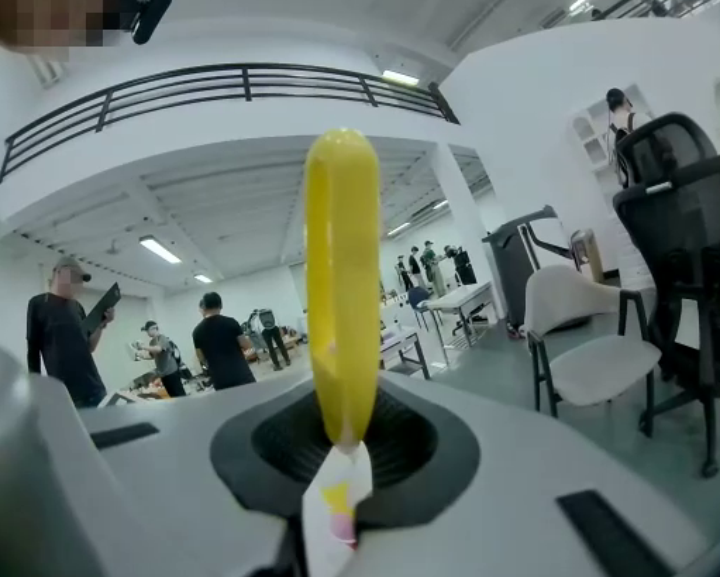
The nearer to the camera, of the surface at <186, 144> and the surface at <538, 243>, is the surface at <186, 144>.
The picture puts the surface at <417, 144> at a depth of 2.2 m.
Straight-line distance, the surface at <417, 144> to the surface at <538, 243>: 1.8 m.
